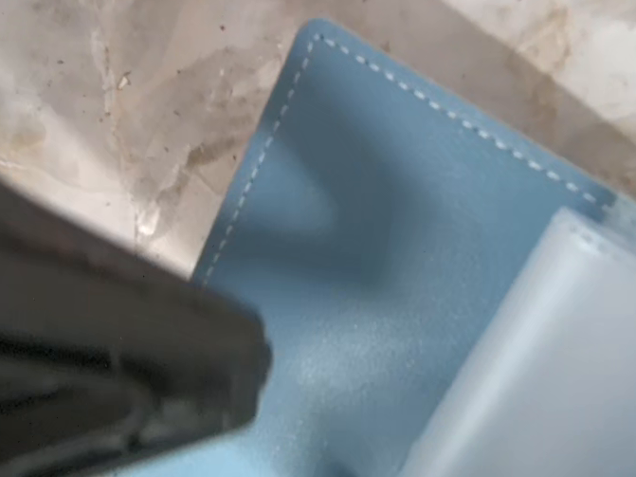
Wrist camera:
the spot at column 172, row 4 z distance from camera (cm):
16.0
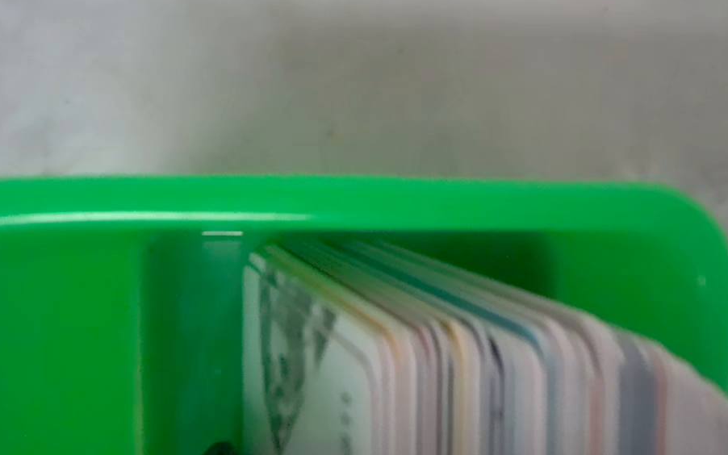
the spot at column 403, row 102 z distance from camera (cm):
9.8
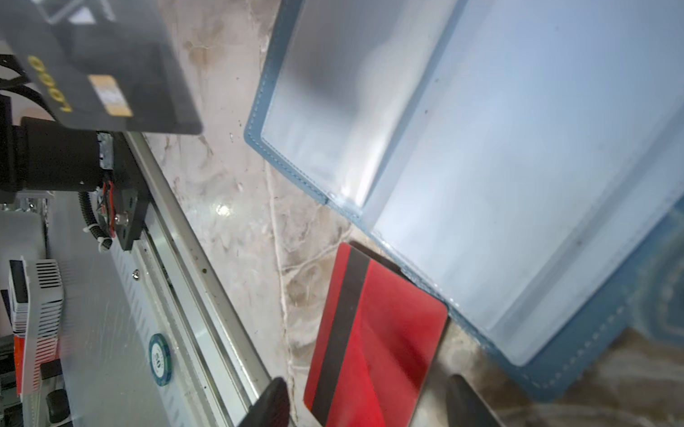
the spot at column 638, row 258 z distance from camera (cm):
6.6
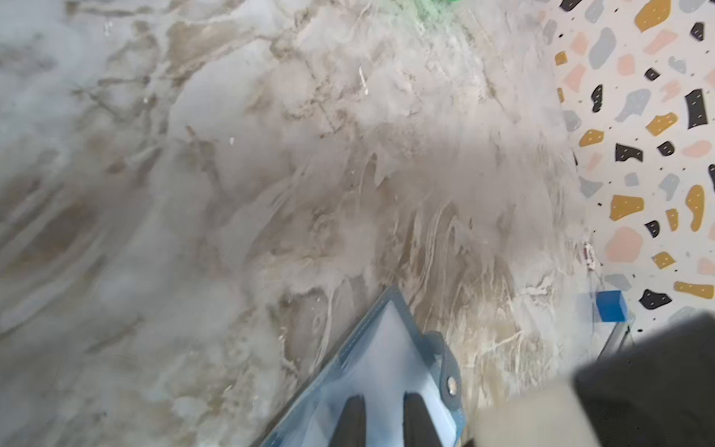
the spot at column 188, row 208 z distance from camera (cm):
16.1
